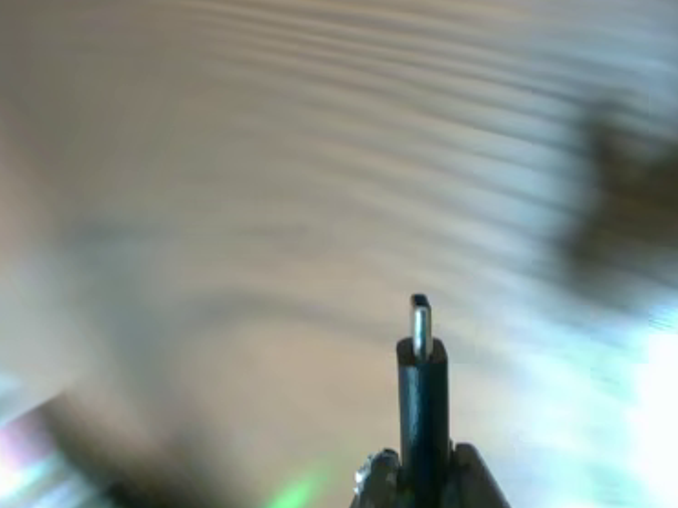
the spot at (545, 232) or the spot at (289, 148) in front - The spot at (545, 232).
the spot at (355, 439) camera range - 16.2cm.
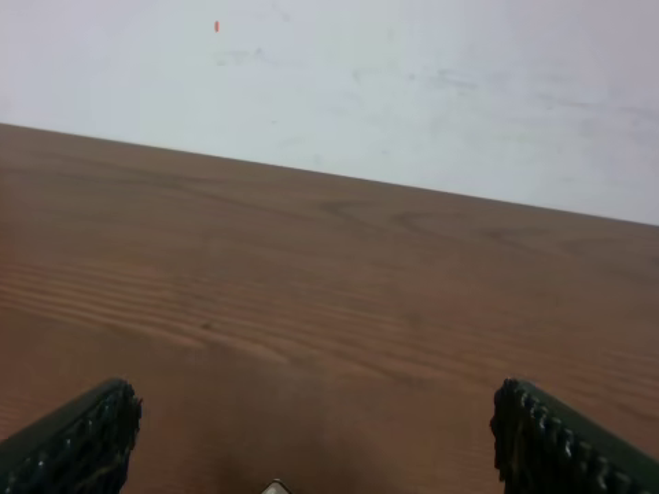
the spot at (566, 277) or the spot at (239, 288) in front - The spot at (239, 288).
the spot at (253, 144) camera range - 60.1cm.
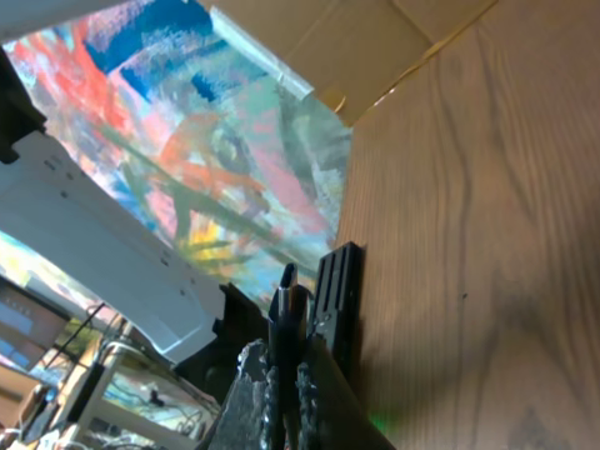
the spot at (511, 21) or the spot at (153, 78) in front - The spot at (511, 21).
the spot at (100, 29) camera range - 77.9cm.
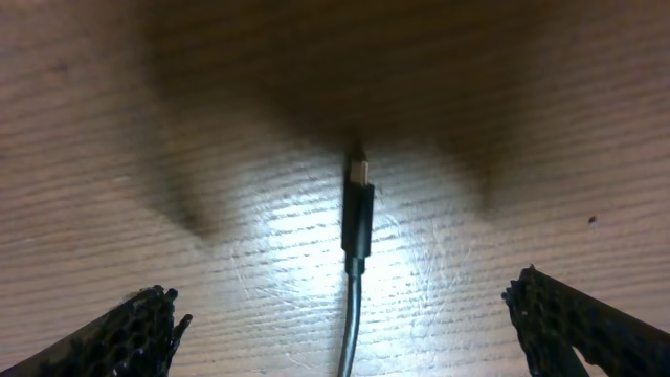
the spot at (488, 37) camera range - 9.2cm.
